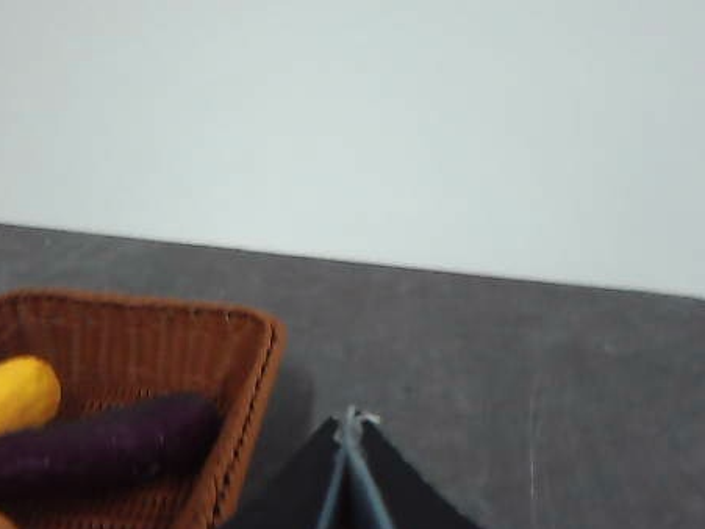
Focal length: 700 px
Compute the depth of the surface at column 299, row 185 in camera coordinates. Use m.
0.768 m

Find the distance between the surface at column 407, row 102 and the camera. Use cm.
72.9 cm

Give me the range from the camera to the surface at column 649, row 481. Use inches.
17.8 in

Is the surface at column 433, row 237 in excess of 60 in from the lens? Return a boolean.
false

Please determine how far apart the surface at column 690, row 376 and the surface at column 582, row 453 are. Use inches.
7.3 in

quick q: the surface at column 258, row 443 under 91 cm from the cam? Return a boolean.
true

